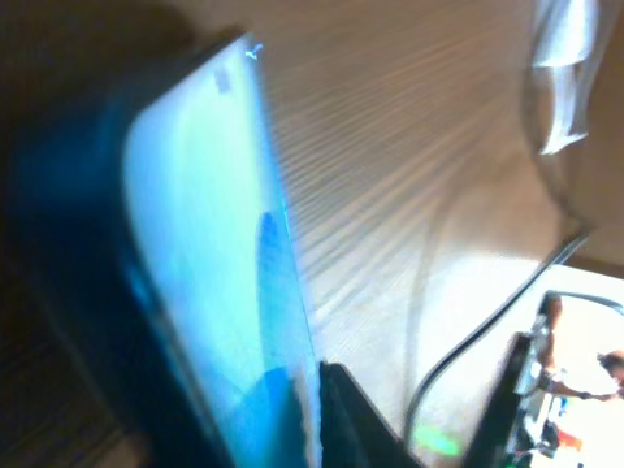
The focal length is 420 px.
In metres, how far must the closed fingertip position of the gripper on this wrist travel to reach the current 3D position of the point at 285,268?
0.031

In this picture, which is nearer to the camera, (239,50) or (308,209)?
(239,50)

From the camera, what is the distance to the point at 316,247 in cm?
13.8

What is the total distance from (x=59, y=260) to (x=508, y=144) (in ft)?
1.066

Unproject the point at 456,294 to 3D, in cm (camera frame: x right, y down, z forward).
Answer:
(9.4, 3.9, 27.7)

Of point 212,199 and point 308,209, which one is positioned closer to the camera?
point 212,199

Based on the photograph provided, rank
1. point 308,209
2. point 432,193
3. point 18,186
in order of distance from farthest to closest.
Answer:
1. point 432,193
2. point 308,209
3. point 18,186

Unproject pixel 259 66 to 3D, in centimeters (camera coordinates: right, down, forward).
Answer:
(-1.3, -4.2, 10.6)

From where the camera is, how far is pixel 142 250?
71mm

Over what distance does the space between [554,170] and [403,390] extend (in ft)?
1.388

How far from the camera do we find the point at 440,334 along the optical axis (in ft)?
0.865

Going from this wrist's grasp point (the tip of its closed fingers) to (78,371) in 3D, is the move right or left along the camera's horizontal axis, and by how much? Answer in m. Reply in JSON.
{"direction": "left", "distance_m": 0.039}

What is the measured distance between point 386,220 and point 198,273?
11.1cm

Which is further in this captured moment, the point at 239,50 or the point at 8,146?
the point at 239,50

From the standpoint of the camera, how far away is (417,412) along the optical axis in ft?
0.838

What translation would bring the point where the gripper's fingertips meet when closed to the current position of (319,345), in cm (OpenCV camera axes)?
(0.7, 0.5, 5.4)

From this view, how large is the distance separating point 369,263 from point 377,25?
0.088 meters

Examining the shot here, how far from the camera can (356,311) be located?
16.8 centimetres

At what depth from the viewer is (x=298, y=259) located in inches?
5.16

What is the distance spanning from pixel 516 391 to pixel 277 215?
47.7 cm

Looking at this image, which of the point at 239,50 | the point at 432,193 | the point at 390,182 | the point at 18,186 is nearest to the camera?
the point at 18,186

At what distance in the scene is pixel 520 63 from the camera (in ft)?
1.015

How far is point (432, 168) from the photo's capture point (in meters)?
0.207

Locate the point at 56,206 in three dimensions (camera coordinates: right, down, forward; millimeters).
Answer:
(-40, -4, 65)

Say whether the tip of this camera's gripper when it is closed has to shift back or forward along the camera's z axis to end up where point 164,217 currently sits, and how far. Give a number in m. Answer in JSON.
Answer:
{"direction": "back", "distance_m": 0.022}

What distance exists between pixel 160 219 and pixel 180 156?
1.2 cm

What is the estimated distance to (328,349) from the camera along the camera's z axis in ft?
0.507
